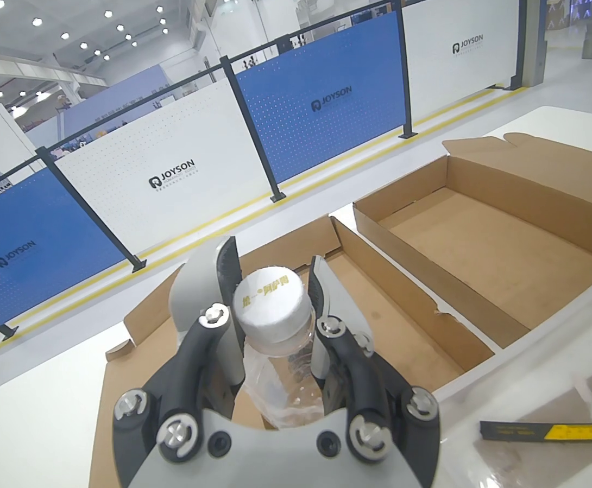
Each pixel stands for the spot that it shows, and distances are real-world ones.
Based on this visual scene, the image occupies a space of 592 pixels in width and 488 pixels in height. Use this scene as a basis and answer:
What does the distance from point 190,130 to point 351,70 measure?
142.6 cm

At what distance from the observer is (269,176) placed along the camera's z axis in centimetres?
245.4

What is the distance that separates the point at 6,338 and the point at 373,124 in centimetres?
413.7

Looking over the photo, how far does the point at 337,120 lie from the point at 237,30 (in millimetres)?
1539

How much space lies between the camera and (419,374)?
0.294 m

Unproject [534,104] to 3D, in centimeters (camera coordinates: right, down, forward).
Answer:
(217.9, -128.2, 243.1)

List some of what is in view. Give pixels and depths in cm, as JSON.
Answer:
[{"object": "bottle", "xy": [271, 306], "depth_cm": 11.1}]

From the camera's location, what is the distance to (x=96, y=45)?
2.780m

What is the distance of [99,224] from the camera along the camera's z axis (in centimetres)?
208.0

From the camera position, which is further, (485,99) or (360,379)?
(485,99)

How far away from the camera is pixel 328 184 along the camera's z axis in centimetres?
243.0

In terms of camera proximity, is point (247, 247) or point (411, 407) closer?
point (411, 407)

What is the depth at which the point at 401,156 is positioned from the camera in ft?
7.967

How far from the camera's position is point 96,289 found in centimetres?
215.7

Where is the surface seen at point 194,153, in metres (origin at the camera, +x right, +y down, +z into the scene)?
(-0.841, -0.752, 2.133)

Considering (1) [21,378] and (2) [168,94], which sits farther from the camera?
(2) [168,94]

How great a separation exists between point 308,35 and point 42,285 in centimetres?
327.7

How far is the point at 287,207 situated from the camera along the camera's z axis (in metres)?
2.340
